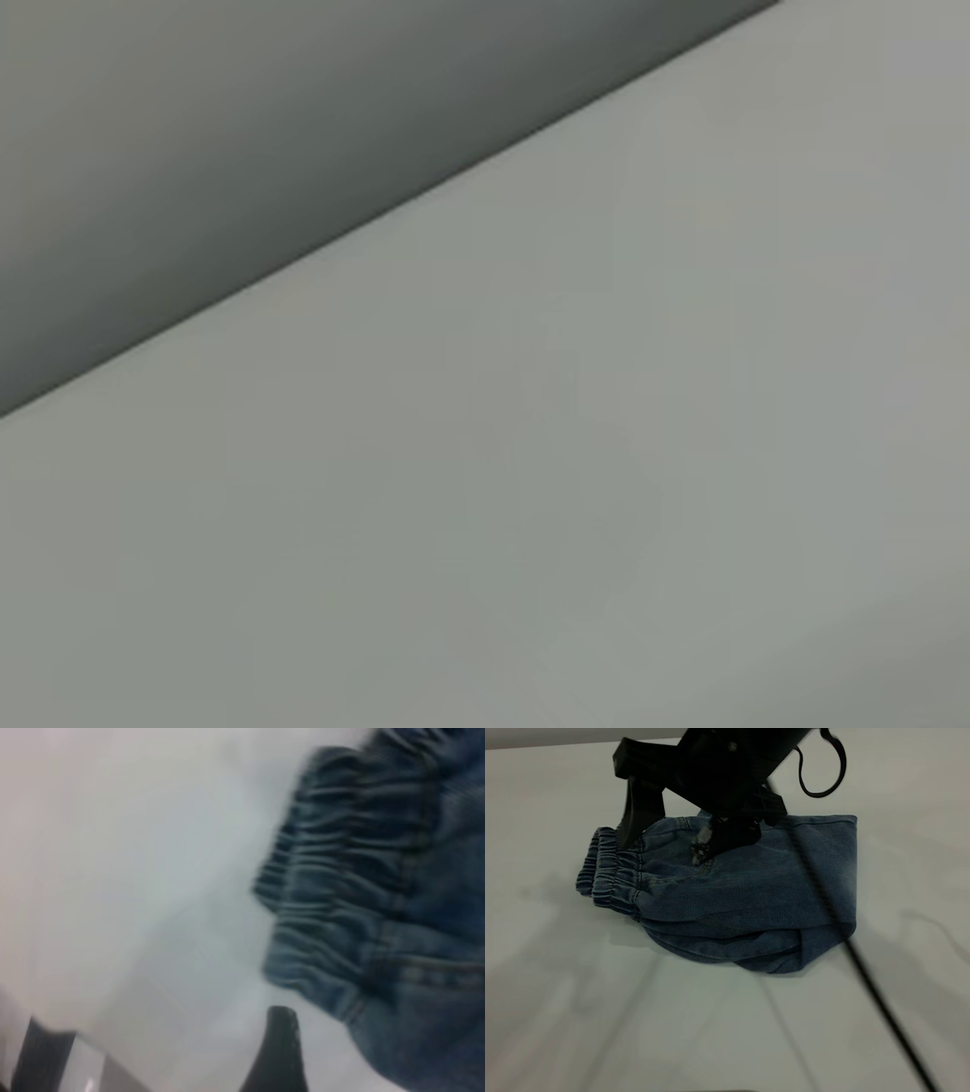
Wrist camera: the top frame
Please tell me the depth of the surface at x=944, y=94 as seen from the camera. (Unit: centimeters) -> 58.4 centimeters
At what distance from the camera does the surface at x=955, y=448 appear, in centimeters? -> 51.6 centimeters
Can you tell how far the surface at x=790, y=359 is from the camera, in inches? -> 21.4 inches
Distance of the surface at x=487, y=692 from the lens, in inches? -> 20.0 inches
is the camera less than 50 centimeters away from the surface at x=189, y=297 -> no
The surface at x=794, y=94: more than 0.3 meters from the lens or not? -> yes
